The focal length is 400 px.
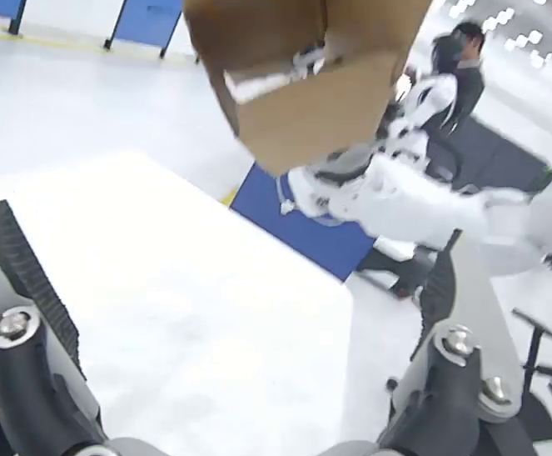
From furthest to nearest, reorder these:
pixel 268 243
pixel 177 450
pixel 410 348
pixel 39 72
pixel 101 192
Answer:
pixel 39 72, pixel 410 348, pixel 268 243, pixel 101 192, pixel 177 450

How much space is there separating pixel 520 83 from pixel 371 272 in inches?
242.51

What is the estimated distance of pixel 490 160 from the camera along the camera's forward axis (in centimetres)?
592.9

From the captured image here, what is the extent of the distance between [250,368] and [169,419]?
0.146 metres

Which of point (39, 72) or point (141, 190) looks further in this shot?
point (39, 72)

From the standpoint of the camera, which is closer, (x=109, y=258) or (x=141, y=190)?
(x=109, y=258)

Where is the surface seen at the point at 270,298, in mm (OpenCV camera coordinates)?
(-10, 120, 685)

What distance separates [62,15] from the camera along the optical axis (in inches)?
136.50

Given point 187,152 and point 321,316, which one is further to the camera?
point 187,152

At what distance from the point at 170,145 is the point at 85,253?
2.587 metres

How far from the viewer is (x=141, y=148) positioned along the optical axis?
8.657 feet

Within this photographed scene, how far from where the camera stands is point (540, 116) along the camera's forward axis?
703.4 cm

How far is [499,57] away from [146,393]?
836.9 centimetres

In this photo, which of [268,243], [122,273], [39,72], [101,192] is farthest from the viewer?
[39,72]

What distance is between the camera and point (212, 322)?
558 mm

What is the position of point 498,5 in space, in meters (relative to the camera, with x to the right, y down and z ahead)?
(3.942, -3.934, 7.102)

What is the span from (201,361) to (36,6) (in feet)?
12.868

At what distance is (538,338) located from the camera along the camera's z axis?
65.69 inches

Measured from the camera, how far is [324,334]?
0.686 m

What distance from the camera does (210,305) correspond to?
0.585 metres

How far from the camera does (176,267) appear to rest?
0.616 m

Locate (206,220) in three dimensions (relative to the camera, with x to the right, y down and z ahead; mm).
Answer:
(-138, -15, 784)

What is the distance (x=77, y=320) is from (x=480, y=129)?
648.5cm
